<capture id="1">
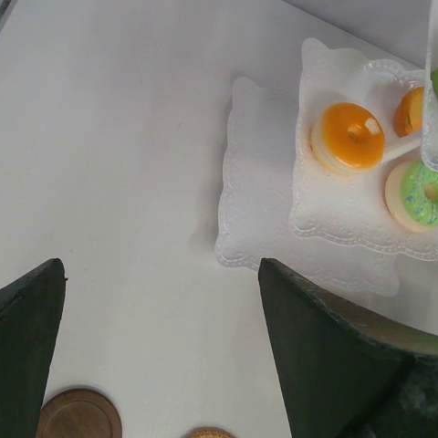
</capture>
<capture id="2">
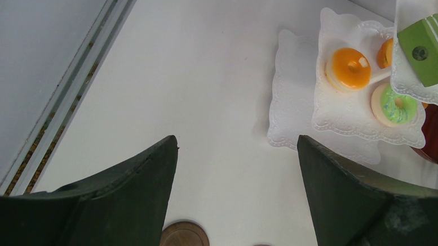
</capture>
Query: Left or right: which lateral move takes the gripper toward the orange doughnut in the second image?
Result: right
